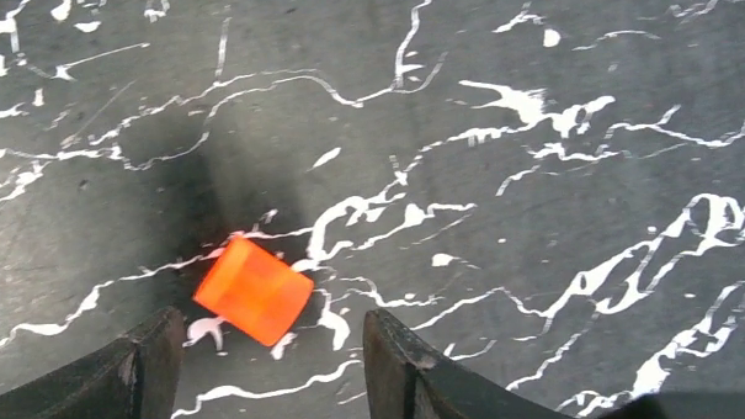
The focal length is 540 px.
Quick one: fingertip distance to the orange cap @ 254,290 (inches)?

1.0 in

